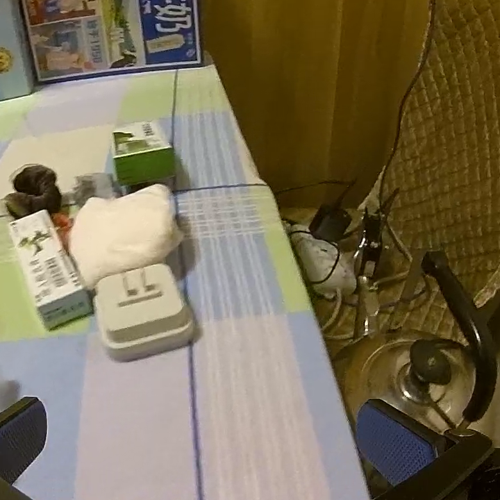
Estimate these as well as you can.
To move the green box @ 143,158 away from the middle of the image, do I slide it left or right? left
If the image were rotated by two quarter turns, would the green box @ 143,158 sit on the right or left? right
